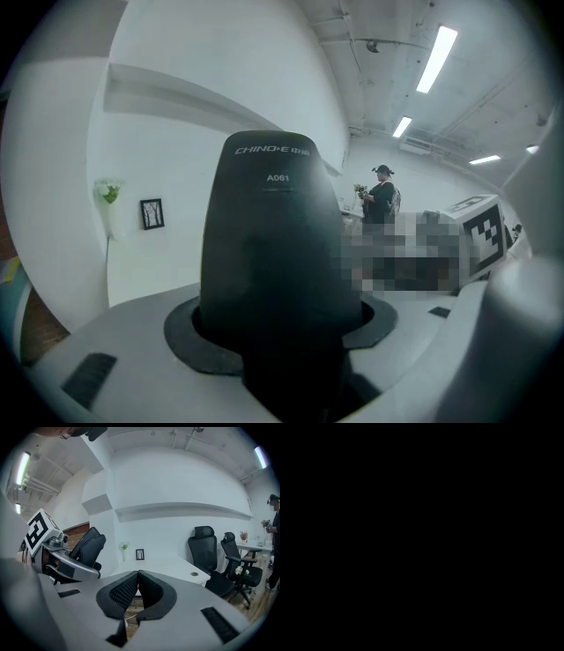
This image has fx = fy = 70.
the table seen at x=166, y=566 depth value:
62.8 cm
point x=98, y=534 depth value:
14.3 cm
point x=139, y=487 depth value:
73.9 cm
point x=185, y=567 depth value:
51.7 cm
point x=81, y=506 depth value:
86.7 cm
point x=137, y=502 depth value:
75.0 cm
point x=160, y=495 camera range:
71.9 cm
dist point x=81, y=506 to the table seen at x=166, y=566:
157.9 cm
